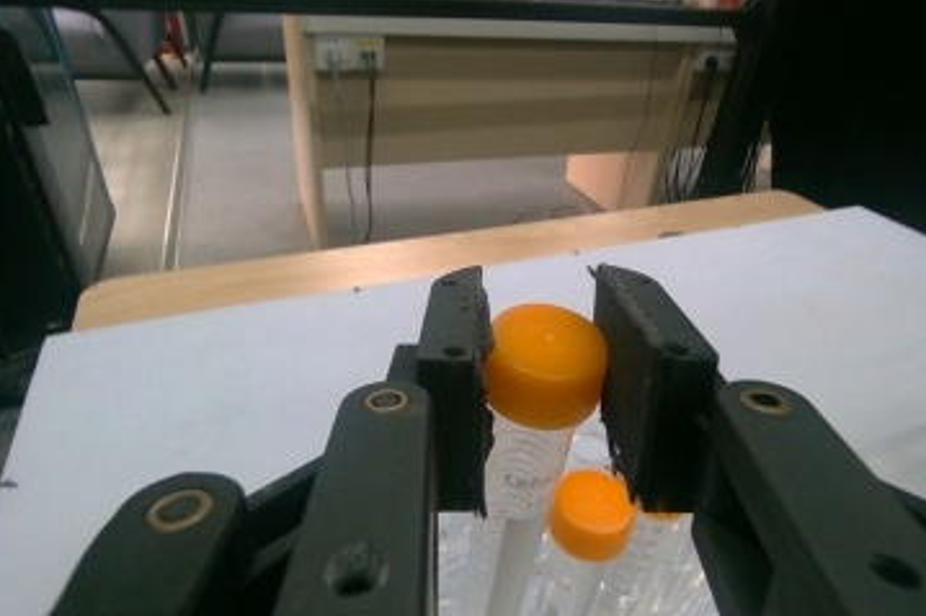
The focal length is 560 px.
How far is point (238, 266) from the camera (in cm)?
48.3
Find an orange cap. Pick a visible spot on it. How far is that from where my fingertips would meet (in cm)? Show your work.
Where the fingertips would meet: at (531, 316), depth ≈ 11.2 cm
Orange cap: at (594, 509), depth ≈ 13.9 cm
Forward = object depth - fingertip depth = 13.9 - 11.2 = 2.7 cm
Right of the fingertips ≈ 1.8 cm
Down from the fingertips ≈ 4.8 cm
Distance = sqrt(forward^2 + right^2 + down^2) = sqrt(2.7^2 + 1.8^2 + 4.8^2) = 5.8 cm
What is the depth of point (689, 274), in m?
0.49
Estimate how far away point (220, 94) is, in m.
3.40
